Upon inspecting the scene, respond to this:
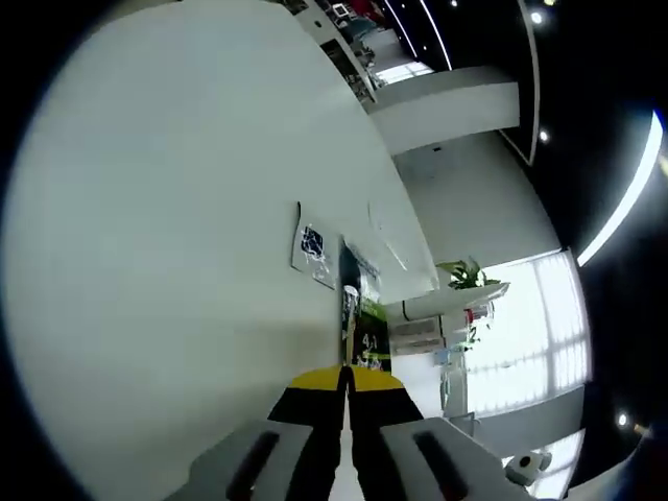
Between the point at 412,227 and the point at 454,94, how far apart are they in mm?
2075

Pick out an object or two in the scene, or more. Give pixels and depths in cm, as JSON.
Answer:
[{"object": "white worktop", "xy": [157, 230], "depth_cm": 7.4}, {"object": "flat printed card", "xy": [313, 248], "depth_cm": 19.1}, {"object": "dark box", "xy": [365, 333], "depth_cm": 23.6}]

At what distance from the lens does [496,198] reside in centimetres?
233.3

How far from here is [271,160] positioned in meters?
0.16

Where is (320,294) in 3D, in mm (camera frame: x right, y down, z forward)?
(-20, 25, 187)

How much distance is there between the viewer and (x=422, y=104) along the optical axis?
184.6cm

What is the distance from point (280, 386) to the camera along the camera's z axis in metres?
0.12

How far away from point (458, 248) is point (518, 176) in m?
1.55

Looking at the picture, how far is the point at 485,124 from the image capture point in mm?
1901

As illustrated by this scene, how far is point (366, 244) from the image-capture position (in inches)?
12.49

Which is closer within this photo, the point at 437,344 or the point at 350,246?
the point at 350,246

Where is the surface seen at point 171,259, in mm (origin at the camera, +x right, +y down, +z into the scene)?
(-80, -3, 80)

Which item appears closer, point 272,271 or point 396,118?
point 272,271

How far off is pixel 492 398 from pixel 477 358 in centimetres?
53.5

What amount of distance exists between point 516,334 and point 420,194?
2225 millimetres

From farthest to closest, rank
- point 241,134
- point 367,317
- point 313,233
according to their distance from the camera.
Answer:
point 367,317 → point 313,233 → point 241,134

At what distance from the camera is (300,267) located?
0.17 m

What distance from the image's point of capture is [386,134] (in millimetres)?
2252
